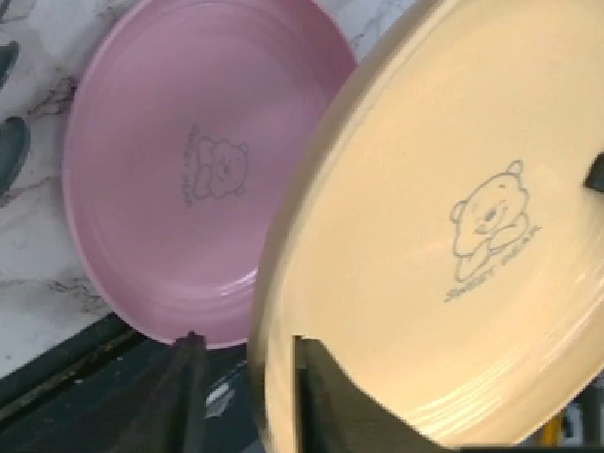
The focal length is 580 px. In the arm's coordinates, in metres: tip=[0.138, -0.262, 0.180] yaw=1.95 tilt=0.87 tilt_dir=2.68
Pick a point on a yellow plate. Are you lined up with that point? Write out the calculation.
Yellow plate: pixel (443, 247)
Spot straight below the gripper: (249, 351)
Gap right in the picture ≈ 0.074 m
Gap up in the picture ≈ 0.015 m
Picture right, in the arm's axes = (cos(yaw), sin(yaw)) = (cos(1.95), sin(1.95)) = (-0.370, 0.929)
Picture up, in the arm's axes = (-sin(yaw), cos(yaw)) = (-0.929, -0.370)
Move = gap right × picture right + gap up × picture up = 0.074 × (-0.370, 0.929) + 0.015 × (-0.929, -0.370) = (-0.041, 0.063) m
Goal = tip + move = (0.138, -0.262) + (-0.041, 0.063) = (0.097, -0.199) m
Length of the move = √((-0.041)² + 0.063²) = 0.075 m
Lined up (within 0.02 m)? 0.075 ≥ 0.02, so no
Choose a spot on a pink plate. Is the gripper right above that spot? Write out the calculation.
Pink plate: pixel (206, 89)
Spot straight below the gripper: (249, 351)
Gap right in the picture ≈ 0.100 m (measured in the arm's xy plane; from this camera angle, the point appears left of the landing spot)
Gap up in the picture ≈ 0.059 m
Picture right, in the arm's axes = (cos(yaw), sin(yaw)) = (cos(1.95), sin(1.95)) = (-0.370, 0.929)
Picture up, in the arm's axes = (-sin(yaw), cos(yaw)) = (-0.929, -0.370)
Move = gap right × picture right + gap up × picture up = 0.100 × (-0.370, 0.929) + 0.059 × (-0.929, -0.370) = (-0.092, 0.071) m
Goal = tip + move = (0.138, -0.262) + (-0.092, 0.071) = (0.046, -0.191) m
Length of the move = √((-0.092)² + 0.071²) = 0.116 m
Lined up (within 0.02 m)? 0.116 ≥ 0.02, so no
